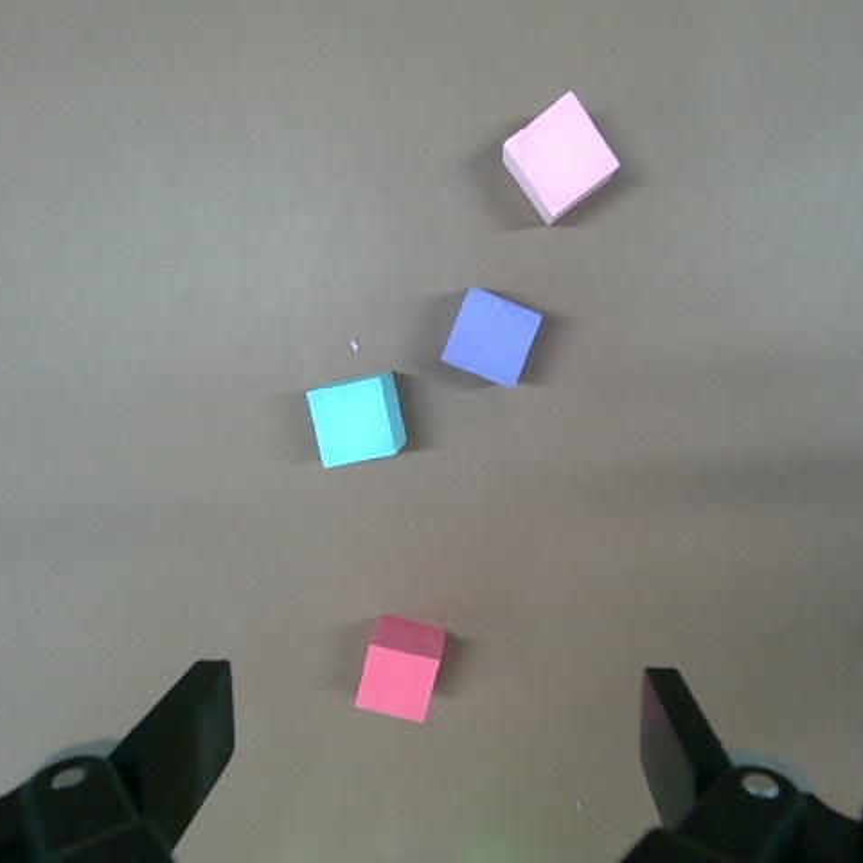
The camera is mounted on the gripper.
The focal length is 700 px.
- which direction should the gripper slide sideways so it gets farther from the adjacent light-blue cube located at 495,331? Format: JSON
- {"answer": "left"}
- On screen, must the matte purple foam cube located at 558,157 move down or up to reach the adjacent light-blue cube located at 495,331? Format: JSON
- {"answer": "down"}
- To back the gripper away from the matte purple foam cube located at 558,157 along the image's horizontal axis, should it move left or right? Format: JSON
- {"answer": "left"}
